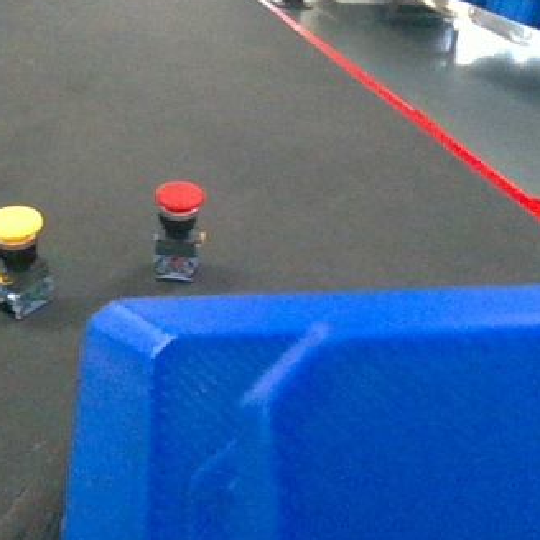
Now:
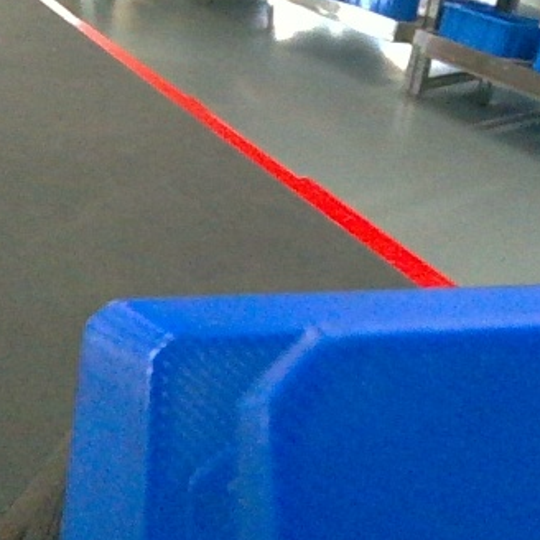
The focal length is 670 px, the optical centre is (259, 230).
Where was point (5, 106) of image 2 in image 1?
[250, 101]
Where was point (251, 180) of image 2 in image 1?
[484, 193]
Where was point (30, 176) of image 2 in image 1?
[280, 166]
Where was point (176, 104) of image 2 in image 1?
[405, 115]
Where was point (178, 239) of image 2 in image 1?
[421, 239]
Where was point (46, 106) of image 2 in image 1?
[286, 104]
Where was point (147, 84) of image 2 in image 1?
[375, 94]
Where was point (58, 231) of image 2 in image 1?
[311, 217]
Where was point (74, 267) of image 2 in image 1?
[330, 250]
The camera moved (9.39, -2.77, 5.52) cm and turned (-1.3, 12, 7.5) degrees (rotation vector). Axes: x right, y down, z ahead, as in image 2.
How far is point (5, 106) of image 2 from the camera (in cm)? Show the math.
Same point in image 1: (250, 101)
Lens distortion: small
Without the rotation = (250, 101) rotated by (1.3, -12, -7.5) degrees = (89, 93)
Shift in x = 89 − 5 = 84 px
Pixels from centre = 89 − 259 = -170 px
Depth = (focal length × move right − pixels from centre × move ahead) / shift = (670 × 9.39 − (-170) × 5.52) / 84 = (6291.3 − (-938.4)) / 84 = 7229.7 / 84 = 86.1 cm
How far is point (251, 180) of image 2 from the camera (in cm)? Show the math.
Same point in image 1: (484, 193)
Lens distortion: small
Without the rotation = (484, 193) rotated by (1.3, -12, -7.5) degrees = (329, 161)
Shift in x = 329 − 251 = 78 px
Pixels from centre = 329 − 259 = 70 px
Depth = (focal length × move right − pixels from centre × move ahead) / shift = (670 × 9.39 − 70 × 5.52) / 78 = (6291.3 − 386.4) / 78 = 5904.9 / 78 = 75.7 cm
